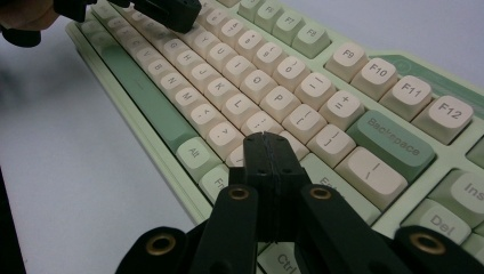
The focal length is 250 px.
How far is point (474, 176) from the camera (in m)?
0.10
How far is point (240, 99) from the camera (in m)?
0.15
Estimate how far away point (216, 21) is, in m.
0.18
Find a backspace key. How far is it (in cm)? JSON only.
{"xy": [394, 142], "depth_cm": 11.4}
